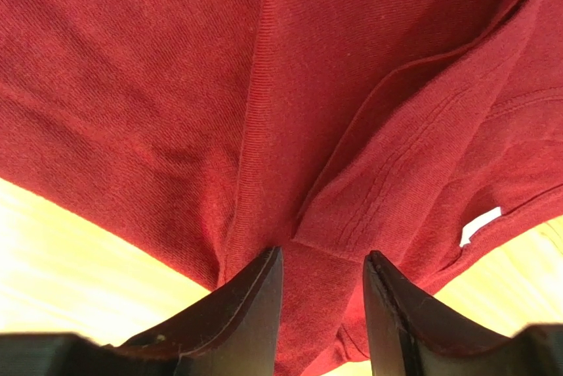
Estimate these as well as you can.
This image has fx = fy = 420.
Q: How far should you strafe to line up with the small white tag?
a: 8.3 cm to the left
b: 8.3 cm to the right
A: b
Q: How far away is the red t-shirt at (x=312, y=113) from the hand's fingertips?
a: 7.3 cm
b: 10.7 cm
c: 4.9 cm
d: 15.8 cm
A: c
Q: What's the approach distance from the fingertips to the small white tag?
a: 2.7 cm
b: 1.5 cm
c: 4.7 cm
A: c
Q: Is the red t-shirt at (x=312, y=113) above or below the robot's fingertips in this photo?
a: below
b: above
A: b
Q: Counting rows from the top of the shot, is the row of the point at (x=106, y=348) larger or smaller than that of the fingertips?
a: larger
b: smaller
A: a
